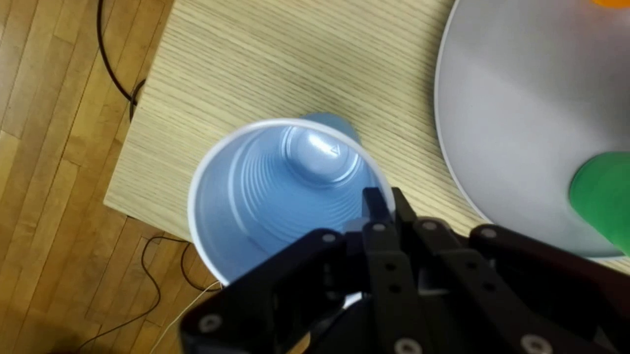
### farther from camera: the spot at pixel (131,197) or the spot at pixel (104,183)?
the spot at pixel (104,183)

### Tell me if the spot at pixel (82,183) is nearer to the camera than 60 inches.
yes

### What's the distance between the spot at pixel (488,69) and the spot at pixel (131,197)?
11.0 inches

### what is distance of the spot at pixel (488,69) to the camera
9.7 inches

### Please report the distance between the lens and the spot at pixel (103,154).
40.5 inches

